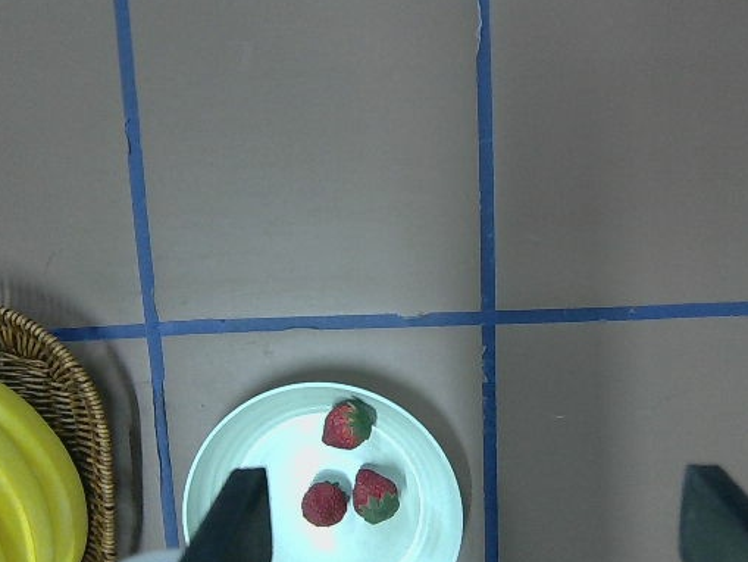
Input: For a two-finger grasp, how wide is the strawberry @ (349, 422) (metres)? Tell me briefly.
Output: 0.031 meters wide.
Input: Let me know the depth of the strawberry @ (349, 422). In metres, please. Tell me briefly.
Output: About 0.462 meters from the camera.
